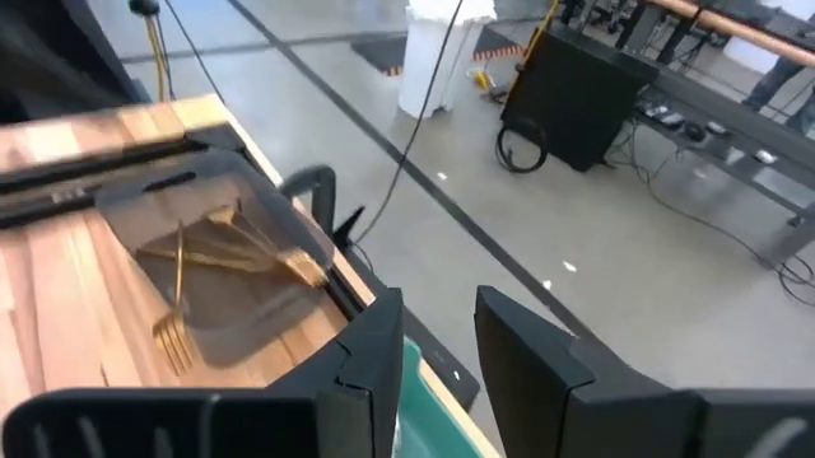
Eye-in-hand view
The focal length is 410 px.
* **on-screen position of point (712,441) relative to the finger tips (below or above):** below
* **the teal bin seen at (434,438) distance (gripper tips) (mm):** 282
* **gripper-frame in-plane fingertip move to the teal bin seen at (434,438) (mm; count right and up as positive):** [15, -227]
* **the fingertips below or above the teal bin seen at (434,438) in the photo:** above
